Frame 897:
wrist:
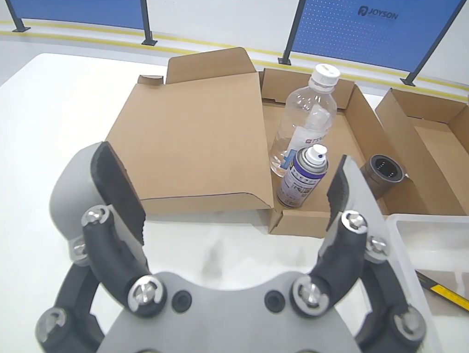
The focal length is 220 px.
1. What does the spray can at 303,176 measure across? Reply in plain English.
The width of the spray can at 303,176 is 4.1 cm.
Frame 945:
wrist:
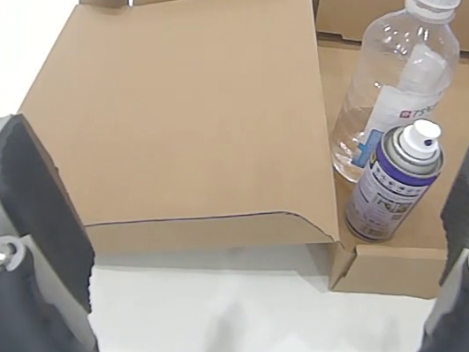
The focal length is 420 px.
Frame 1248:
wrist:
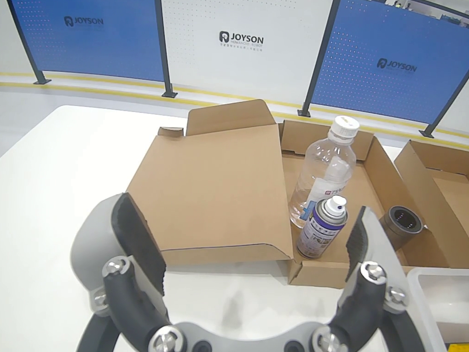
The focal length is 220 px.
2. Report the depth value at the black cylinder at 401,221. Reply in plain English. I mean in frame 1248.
The black cylinder at 401,221 lies at roughly 32.4 cm from the camera.
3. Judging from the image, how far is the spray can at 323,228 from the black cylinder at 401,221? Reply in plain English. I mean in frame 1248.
The distance from the spray can at 323,228 to the black cylinder at 401,221 is 14.5 cm.
